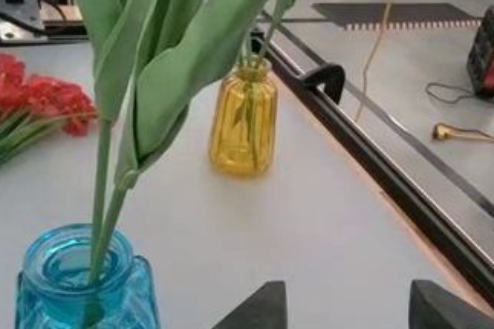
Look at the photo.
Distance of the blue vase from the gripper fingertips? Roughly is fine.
The blue vase is 16 centimeters away.
